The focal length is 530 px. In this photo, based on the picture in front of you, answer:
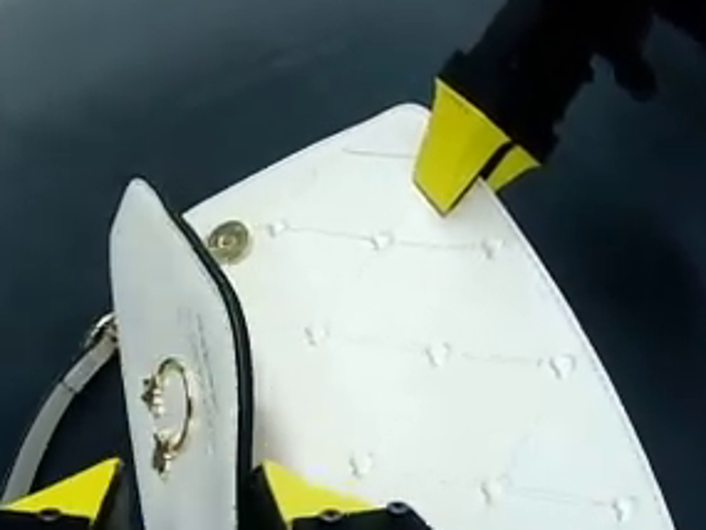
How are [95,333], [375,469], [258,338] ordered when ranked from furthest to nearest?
[95,333], [258,338], [375,469]

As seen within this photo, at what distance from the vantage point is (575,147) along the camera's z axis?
0.30 m

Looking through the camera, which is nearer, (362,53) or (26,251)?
(26,251)

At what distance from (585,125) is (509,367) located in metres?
0.22

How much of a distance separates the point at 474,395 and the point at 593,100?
26.1cm

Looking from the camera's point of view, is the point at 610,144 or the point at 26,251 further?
the point at 610,144

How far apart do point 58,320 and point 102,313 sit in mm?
27

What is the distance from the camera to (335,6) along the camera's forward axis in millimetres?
408

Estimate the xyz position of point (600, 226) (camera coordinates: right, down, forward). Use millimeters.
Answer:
(138, -21, 263)

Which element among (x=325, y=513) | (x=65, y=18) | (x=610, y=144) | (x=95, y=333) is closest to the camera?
(x=325, y=513)

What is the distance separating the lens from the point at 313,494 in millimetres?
100

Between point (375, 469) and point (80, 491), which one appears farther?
point (375, 469)

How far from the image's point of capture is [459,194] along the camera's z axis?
188 mm

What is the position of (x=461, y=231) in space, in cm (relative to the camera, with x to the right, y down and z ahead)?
(4.0, -1.2, 18.8)

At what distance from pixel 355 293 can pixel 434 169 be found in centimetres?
5.4

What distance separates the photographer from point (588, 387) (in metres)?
0.15

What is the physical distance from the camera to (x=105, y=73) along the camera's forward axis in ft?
1.25

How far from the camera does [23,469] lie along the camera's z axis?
189mm

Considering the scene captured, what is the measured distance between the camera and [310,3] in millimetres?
415

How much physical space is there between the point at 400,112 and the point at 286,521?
0.596ft

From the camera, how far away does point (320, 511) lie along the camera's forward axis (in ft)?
0.30

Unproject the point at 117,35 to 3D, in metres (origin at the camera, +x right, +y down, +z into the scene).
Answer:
(-0.206, -0.220, 0.422)

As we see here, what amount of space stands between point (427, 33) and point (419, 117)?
7.49 inches
